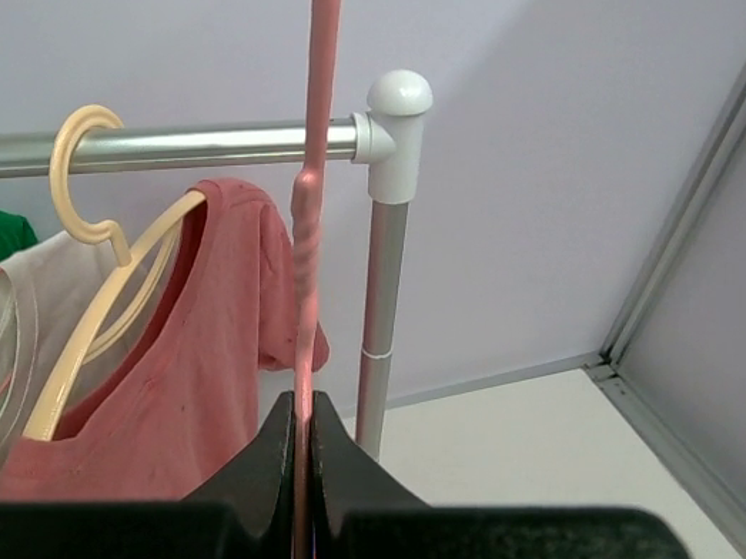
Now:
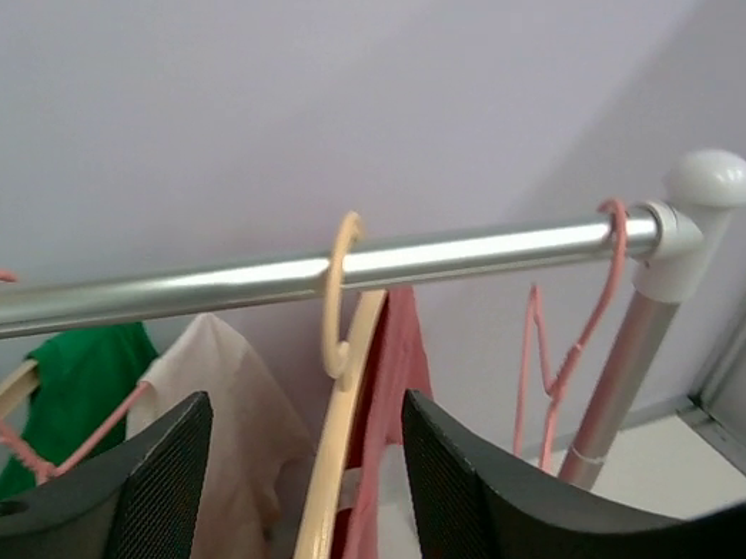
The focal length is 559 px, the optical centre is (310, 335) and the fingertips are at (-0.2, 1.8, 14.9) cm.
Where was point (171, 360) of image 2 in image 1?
[34, 254]
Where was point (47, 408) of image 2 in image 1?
out of view
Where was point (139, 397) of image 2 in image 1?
out of view
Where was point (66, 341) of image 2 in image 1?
out of view
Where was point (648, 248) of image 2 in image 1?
[351, 151]
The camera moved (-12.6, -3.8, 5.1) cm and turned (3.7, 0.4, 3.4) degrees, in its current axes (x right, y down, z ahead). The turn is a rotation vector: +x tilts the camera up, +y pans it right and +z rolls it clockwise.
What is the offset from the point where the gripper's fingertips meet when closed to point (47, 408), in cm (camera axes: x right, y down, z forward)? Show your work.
Match in image 1: out of view, so can't triangulate
Depth ~ 33.5 cm
Right of the camera = (x - centre x) * depth / focal length = (47 - 310) * 33.5 / 559 = -15.8 cm
Down from the camera = (y - centre y) * depth / focal length = (408 - 335) * 33.5 / 559 = 4.4 cm
From the fingertips = (right, down, depth) - fingertips = (-15.8, 4.4, 33.5) - (-0.2, 1.8, 14.9) = (-15.6, 2.6, 18.6) cm
Would the fingertips close on that exact spot? no
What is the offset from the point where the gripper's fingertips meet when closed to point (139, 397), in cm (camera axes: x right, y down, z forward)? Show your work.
Match in image 1: out of view, so can't triangulate
Depth ~ 34.5 cm
Right of the camera = (x - centre x) * depth / focal length = (139 - 310) * 34.5 / 559 = -10.6 cm
Down from the camera = (y - centre y) * depth / focal length = (397 - 335) * 34.5 / 559 = 3.8 cm
From the fingertips = (right, down, depth) - fingertips = (-10.6, 3.8, 34.5) - (-0.2, 1.8, 14.9) = (-10.4, 2.0, 19.6) cm
Would the fingertips close on that exact spot? no
